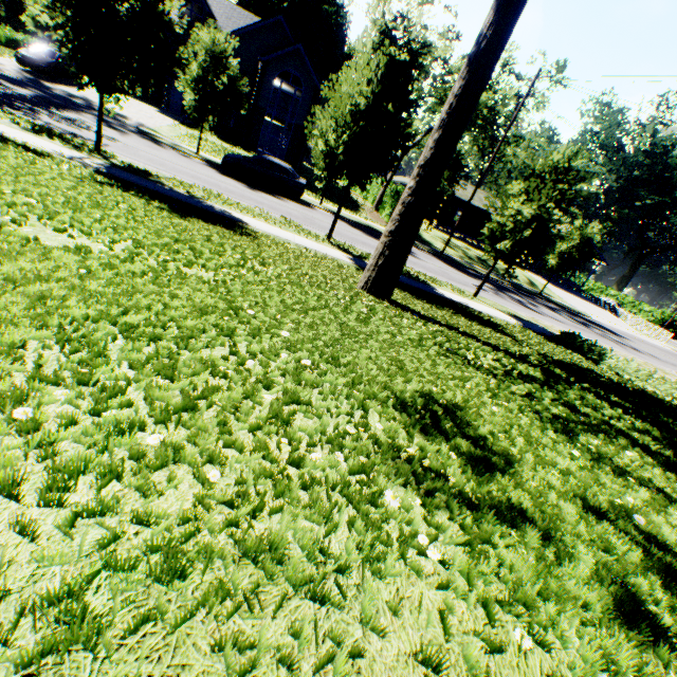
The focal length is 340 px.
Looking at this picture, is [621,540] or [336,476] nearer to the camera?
[336,476]

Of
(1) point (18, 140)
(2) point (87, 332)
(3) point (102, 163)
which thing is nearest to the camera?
(2) point (87, 332)

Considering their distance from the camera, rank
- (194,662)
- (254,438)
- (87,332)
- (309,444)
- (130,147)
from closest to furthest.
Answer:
(194,662)
(254,438)
(309,444)
(87,332)
(130,147)

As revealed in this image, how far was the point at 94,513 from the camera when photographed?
1.27 metres

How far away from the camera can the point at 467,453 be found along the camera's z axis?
8.61 ft

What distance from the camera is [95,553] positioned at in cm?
118

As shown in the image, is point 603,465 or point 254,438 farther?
point 603,465

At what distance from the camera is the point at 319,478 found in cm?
182

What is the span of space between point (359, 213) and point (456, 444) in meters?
28.1

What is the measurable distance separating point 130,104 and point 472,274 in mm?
29289

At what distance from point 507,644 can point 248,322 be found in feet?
9.80

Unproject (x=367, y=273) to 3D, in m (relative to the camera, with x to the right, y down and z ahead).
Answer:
(0.66, -1.48, 7.68)

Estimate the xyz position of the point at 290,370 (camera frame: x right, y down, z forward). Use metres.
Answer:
(-0.41, 0.27, 2.85)

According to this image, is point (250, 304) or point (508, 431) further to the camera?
point (250, 304)

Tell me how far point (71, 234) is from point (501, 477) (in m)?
5.05

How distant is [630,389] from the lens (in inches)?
328

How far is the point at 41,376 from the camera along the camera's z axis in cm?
175

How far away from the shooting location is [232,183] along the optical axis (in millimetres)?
16922

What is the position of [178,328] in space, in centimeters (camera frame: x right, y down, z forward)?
(-132, -8, 278)

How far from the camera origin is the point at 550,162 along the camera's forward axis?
40.8 feet

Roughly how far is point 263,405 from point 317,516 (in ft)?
2.99

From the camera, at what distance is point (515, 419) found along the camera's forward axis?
3541 millimetres

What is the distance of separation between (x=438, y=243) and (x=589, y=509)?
31.1 metres
